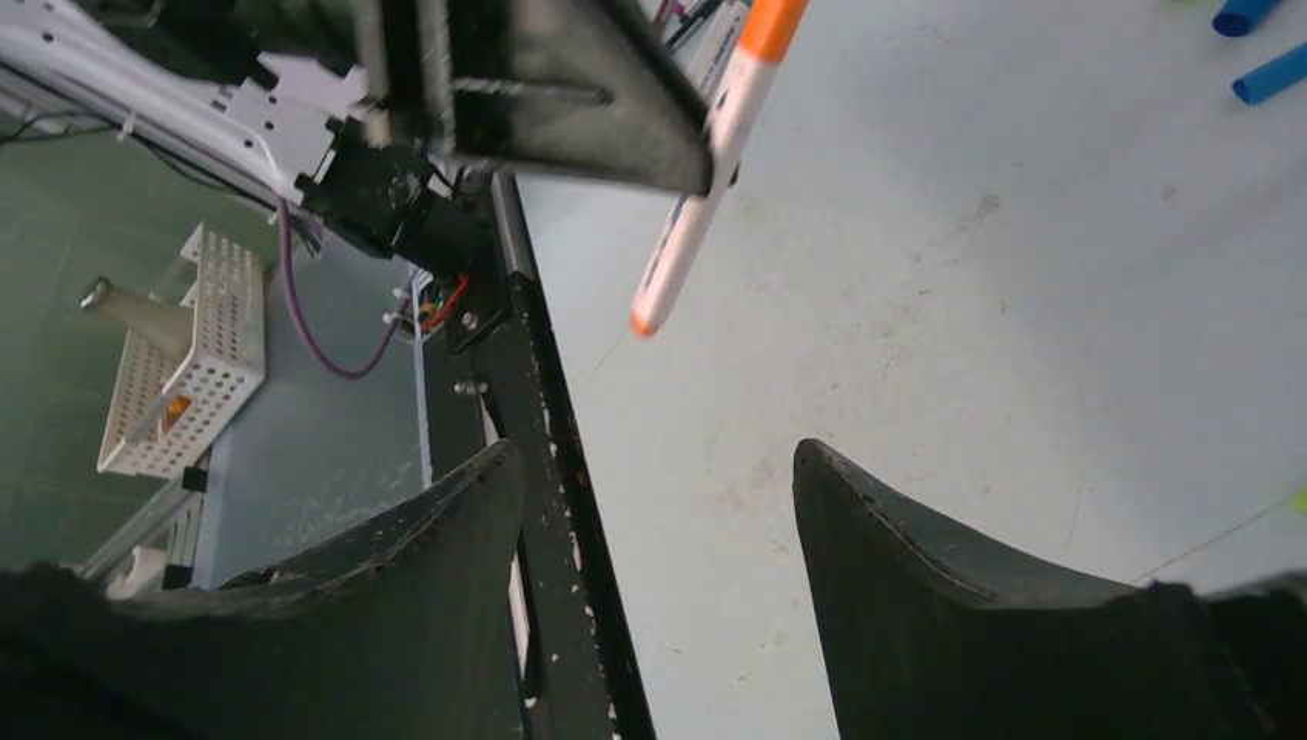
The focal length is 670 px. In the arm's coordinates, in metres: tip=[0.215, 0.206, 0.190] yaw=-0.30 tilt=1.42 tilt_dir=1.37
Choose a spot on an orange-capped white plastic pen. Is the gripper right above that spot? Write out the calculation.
Orange-capped white plastic pen: pixel (760, 70)
Spot straight below the gripper: (913, 582)
Error right in the picture: about 0.040 m (measured parallel to the ground, though from here the point appears left of the landing spot)
Error up in the picture: about 0.088 m
Picture right, in the arm's axes = (cos(yaw), sin(yaw)) = (cos(-0.30), sin(-0.30)) = (0.955, -0.296)
Picture up, in the arm's axes = (-sin(yaw), cos(yaw)) = (0.296, 0.955)
Move = error right * picture right + error up * picture up = 0.040 * (0.955, -0.296) + 0.088 * (0.296, 0.955) = (0.064, 0.072) m
New position = tip + move = (0.215, 0.206) + (0.064, 0.072) = (0.279, 0.278) m
Length of the move = sqrt(0.064^2 + 0.072^2) = 0.096 m
Lined up (within 0.02 m)? 0.096 >= 0.02, so no
